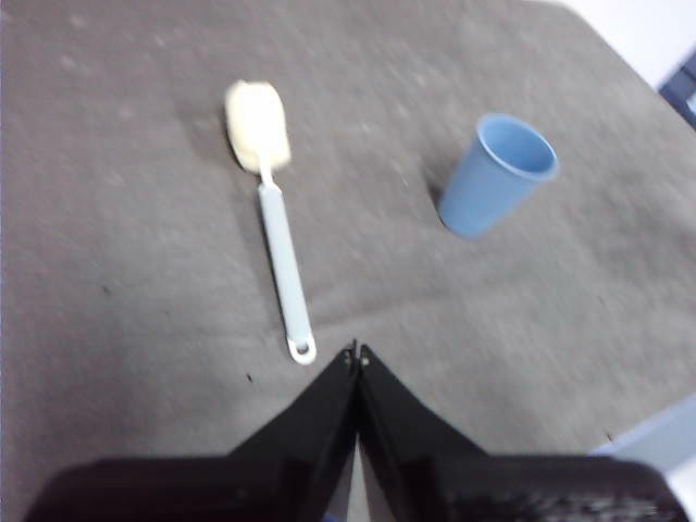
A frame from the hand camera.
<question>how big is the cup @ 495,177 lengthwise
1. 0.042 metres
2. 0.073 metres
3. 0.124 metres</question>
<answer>3</answer>
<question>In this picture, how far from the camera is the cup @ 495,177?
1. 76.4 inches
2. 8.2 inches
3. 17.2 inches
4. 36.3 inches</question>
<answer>3</answer>
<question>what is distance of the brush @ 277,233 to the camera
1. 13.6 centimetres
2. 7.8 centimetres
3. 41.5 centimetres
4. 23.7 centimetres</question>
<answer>3</answer>
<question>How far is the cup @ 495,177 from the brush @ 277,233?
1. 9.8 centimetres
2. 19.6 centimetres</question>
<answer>2</answer>
